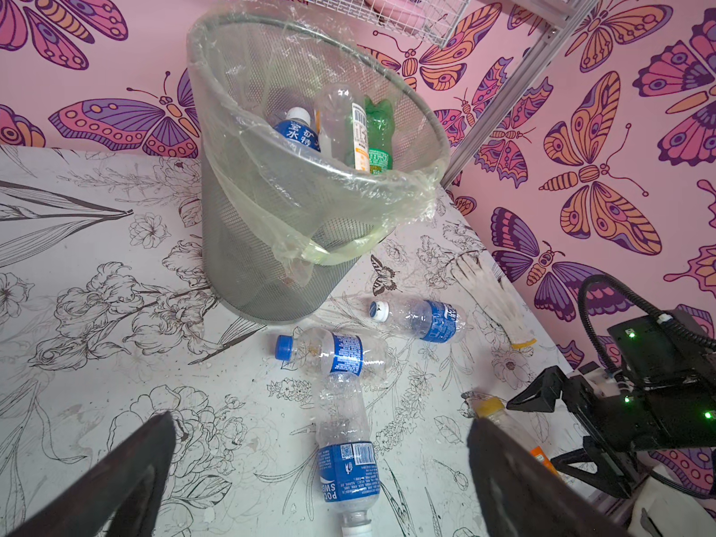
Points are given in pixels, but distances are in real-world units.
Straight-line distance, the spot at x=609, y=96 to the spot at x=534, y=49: one hundred eighty-three millimetres.
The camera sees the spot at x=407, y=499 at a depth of four hundred one millimetres.
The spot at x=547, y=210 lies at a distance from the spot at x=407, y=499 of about six hundred forty millimetres.
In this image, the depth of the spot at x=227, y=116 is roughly two hundred seven millimetres.
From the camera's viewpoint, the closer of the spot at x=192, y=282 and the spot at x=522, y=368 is the spot at x=192, y=282.
